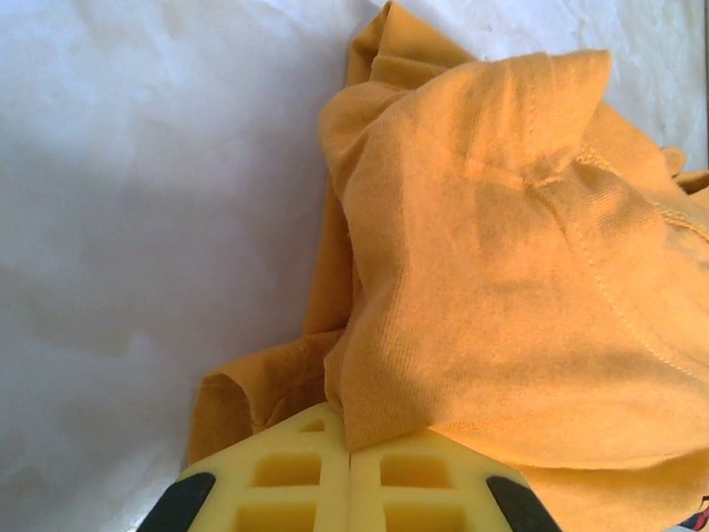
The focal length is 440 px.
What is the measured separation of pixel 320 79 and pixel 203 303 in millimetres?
72

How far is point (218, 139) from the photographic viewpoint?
0.106 meters

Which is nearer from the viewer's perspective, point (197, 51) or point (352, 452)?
point (352, 452)

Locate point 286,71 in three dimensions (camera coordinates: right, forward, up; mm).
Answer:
(-17, 118, 54)

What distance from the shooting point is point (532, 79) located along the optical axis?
0.316ft

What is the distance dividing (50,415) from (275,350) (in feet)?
0.152

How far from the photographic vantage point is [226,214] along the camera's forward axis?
0.351 ft

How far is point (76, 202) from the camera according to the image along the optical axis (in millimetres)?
87

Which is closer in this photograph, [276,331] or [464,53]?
[276,331]

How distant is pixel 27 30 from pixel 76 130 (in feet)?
0.064

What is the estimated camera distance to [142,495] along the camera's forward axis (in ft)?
0.307

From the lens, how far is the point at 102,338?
0.294ft

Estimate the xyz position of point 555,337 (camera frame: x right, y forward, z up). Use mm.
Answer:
(44, 91, -14)

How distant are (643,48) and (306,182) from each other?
0.979 feet

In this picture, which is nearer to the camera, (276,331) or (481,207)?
(481,207)

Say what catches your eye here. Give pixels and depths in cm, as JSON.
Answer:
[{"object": "t-shirt", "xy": [499, 277], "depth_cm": 8.9}]

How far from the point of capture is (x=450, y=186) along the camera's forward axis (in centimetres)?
9.0

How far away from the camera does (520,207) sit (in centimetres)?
9.5
